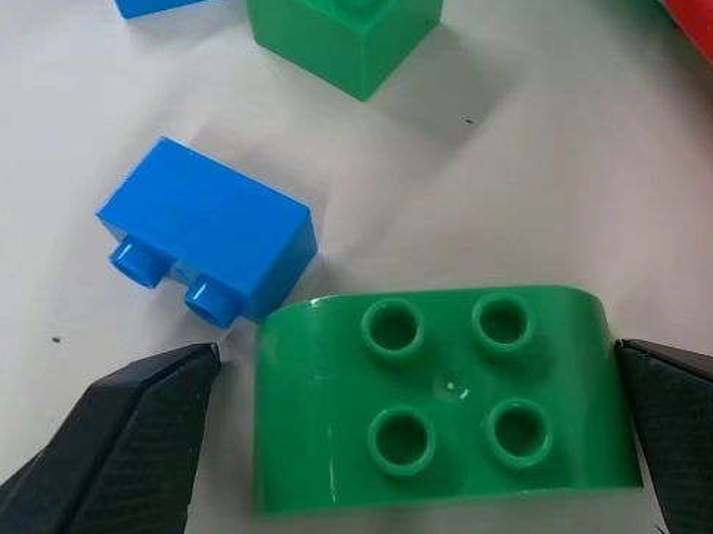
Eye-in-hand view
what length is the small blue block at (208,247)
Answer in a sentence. The maximum extent of the small blue block at (208,247) is roughly 34 mm.
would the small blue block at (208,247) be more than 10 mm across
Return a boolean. True
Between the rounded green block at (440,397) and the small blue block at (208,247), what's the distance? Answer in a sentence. distance from the rounded green block at (440,397) to the small blue block at (208,247) is roughly 45 mm
